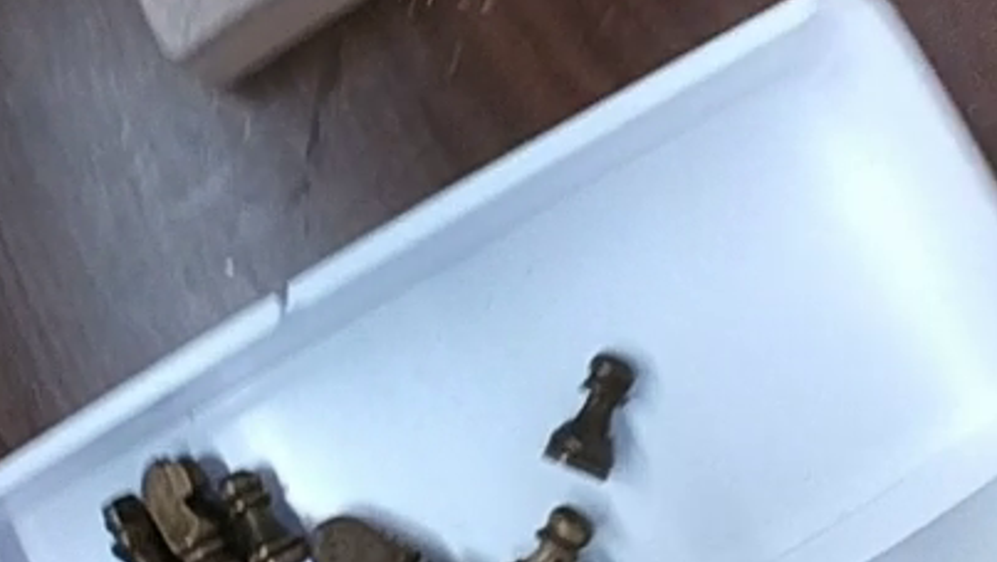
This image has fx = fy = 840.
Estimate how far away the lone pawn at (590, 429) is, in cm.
18.3
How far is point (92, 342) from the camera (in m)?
0.212
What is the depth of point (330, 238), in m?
0.207
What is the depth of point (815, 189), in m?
0.189
